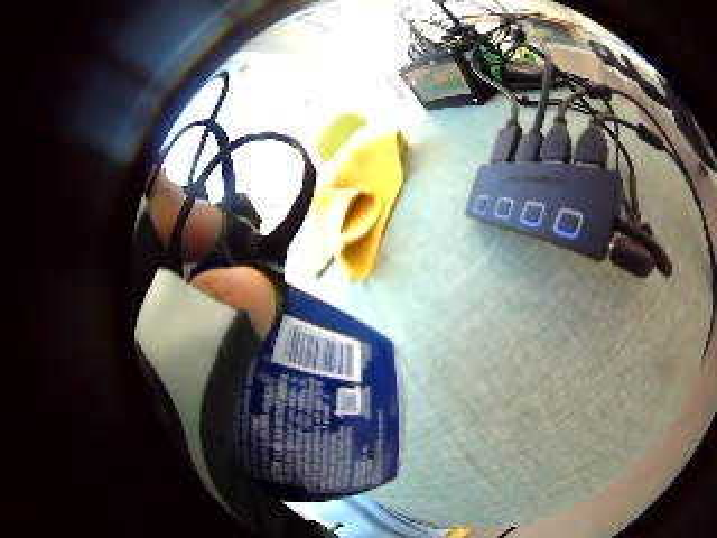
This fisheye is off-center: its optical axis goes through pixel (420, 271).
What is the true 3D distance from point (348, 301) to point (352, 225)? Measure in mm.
94 millimetres
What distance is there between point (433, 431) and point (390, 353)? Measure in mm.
69 millimetres
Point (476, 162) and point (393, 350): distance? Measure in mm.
179 millimetres
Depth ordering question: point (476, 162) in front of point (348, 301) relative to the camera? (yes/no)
Yes
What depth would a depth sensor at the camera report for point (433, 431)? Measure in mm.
95 millimetres
